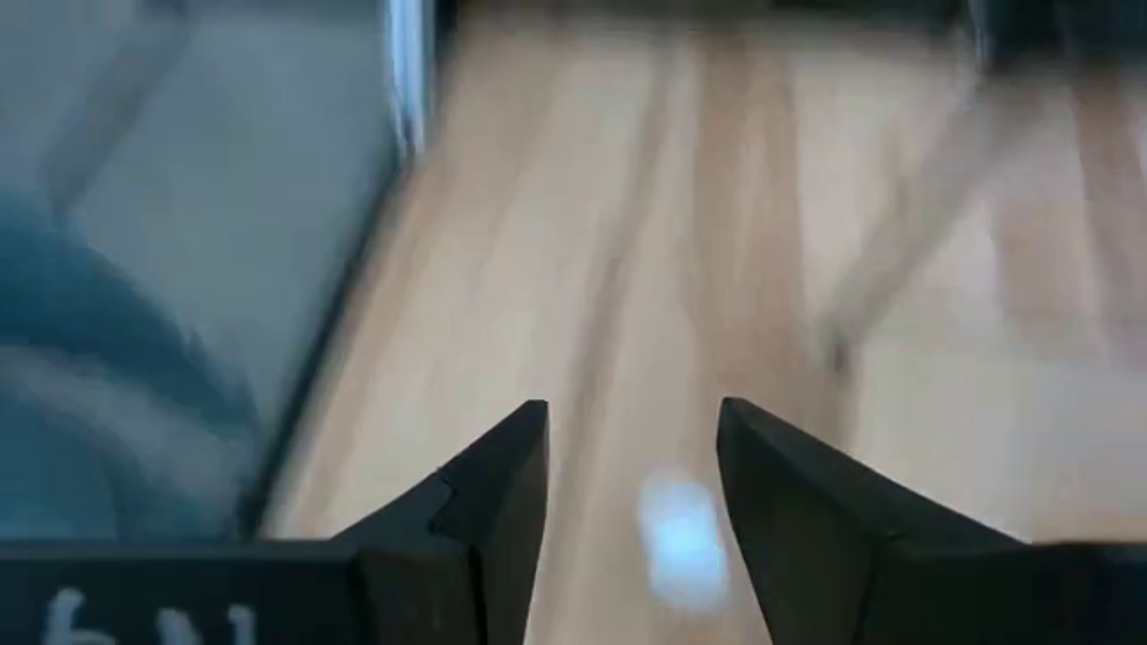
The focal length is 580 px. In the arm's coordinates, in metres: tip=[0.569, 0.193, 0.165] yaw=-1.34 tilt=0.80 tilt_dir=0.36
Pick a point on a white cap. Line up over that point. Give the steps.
White cap: at (680, 527)
Going straight down, the gripper lands at: (650, 521)
Offset right in the image ≈ 0.012 m
Offset up in the image ≈ -0.002 m
Image right, in the arm's axes = (cos(yaw), sin(yaw)) = (cos(-1.34), sin(-1.34)) = (0.229, -0.973)
Image up, in the arm's axes = (-sin(yaw), cos(yaw)) = (0.973, 0.229)
Move = offset right · image right + offset up · image up = 0.012 · (0.229, -0.973) + (-0.002) · (0.973, 0.229) = (0.001, -0.012) m
Goal = tip + move = (0.569, 0.193) + (0.001, -0.012) = (0.570, 0.181) m
Length of the move = √(0.001² + (-0.012)²) = 0.012 m
Lined up before moving (within 0.02 m)? 0.012 < 0.02, so yes
